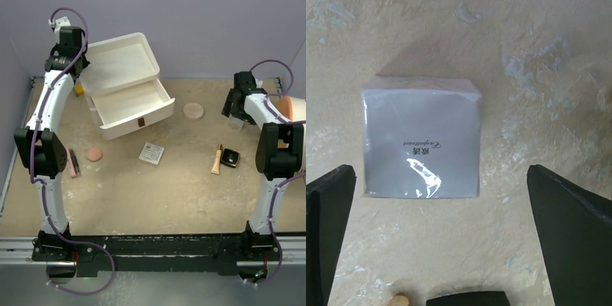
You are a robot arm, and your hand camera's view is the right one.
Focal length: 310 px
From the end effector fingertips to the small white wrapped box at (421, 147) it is 1.5 cm.
